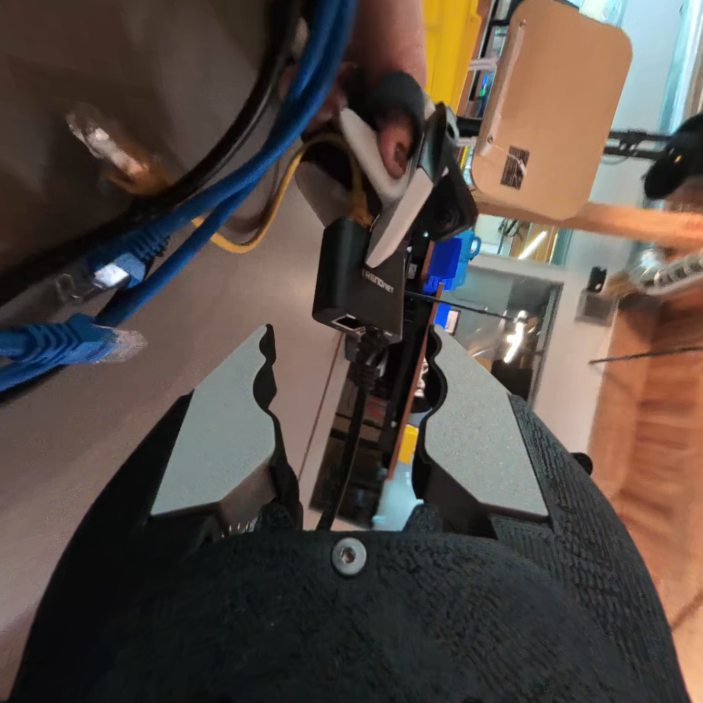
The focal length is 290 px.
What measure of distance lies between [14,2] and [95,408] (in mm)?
135

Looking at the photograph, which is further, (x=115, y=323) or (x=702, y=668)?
(x=702, y=668)

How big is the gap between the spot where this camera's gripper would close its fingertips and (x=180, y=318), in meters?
0.098

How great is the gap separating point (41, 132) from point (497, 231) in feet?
16.393

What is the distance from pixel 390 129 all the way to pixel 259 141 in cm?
9.0

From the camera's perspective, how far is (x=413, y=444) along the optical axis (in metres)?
1.965

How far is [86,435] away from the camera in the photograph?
13.3 centimetres

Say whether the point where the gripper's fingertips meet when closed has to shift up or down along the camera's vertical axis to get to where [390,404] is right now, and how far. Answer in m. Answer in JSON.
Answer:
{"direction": "down", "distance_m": 0.332}

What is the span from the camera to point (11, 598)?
12.0 cm

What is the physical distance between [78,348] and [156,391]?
7.2 cm

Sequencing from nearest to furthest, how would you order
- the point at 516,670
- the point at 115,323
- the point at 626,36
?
the point at 516,670 → the point at 115,323 → the point at 626,36

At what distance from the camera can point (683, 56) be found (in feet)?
10.224

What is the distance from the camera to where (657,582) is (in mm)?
2632

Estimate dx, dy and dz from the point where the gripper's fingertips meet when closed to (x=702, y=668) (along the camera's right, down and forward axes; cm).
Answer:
(244.9, 222.5, 190.5)

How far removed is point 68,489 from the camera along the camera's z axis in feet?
0.431

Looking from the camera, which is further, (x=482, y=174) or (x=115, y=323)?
(x=482, y=174)

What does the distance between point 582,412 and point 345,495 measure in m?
3.126

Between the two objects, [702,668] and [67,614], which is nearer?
[67,614]

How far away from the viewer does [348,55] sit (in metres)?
0.165

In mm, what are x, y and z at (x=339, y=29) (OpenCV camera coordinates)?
(-5, -119, 109)

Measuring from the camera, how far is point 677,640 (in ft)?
6.916

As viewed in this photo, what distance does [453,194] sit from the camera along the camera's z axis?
244mm

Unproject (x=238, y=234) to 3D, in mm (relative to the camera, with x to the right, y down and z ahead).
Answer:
(-76, -78, 198)

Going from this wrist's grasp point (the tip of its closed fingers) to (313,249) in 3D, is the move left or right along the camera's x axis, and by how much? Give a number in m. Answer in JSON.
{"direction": "left", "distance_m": 0.041}

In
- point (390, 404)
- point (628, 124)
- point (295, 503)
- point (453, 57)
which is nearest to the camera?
point (453, 57)

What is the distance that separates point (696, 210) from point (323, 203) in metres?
4.240

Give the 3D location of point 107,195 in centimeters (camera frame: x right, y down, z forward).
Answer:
(-9.6, -6.1, 11.6)
